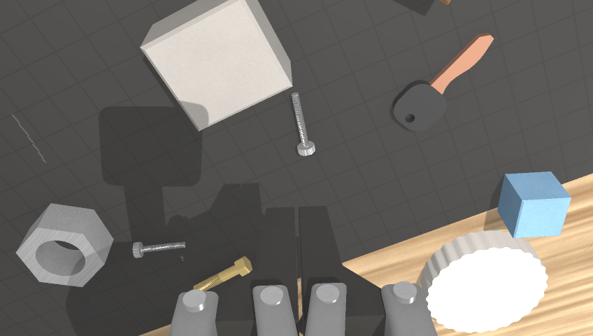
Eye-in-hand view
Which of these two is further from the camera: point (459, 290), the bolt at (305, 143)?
Point (459, 290).
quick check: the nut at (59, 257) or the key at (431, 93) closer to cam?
The key.
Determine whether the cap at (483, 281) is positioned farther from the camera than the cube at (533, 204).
Yes.
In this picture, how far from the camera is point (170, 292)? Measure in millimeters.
271 millimeters.
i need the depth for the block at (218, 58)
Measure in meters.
0.177 meters.
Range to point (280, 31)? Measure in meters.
0.198 meters.
